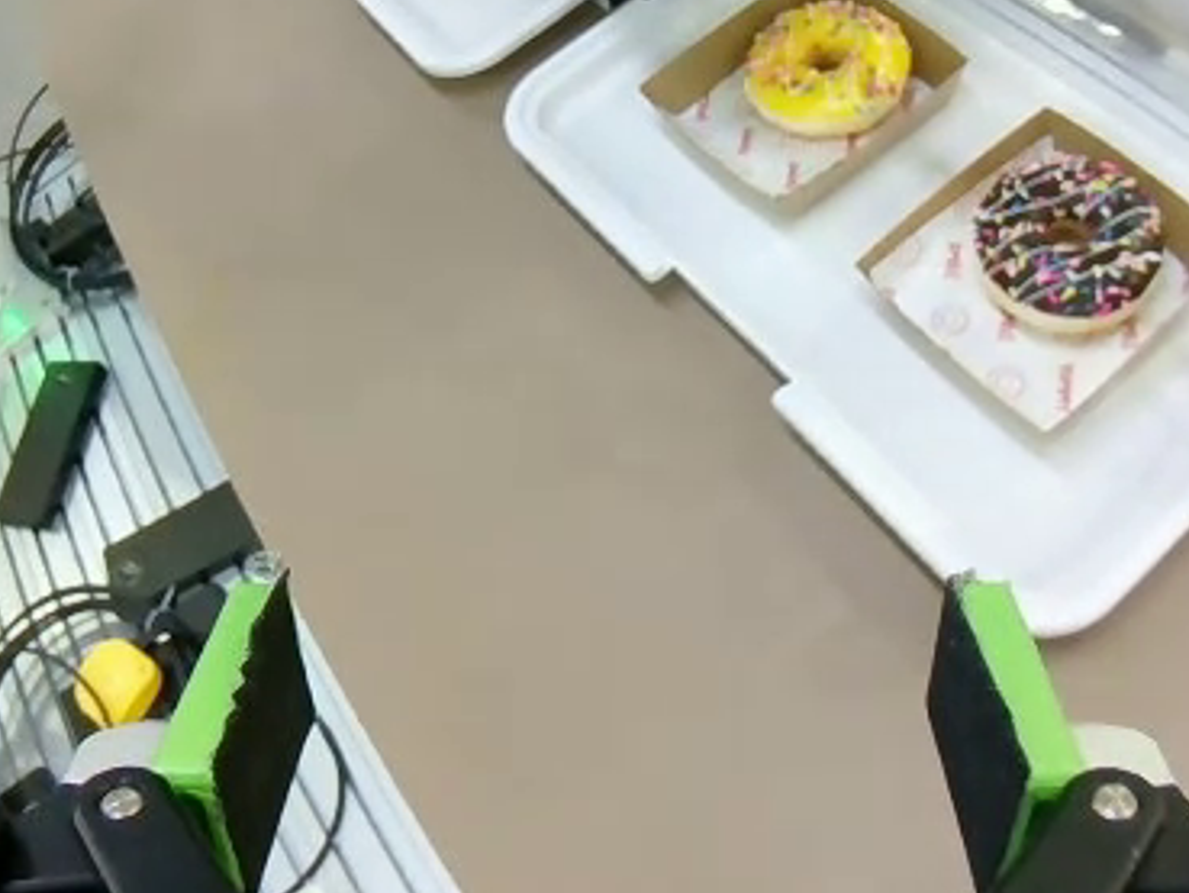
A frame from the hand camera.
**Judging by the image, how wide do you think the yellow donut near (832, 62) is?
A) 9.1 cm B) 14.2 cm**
A) 9.1 cm

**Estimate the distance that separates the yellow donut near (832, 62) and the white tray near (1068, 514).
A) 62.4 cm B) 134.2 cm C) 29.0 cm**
C) 29.0 cm

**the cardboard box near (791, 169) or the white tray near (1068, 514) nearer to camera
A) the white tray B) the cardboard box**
A) the white tray

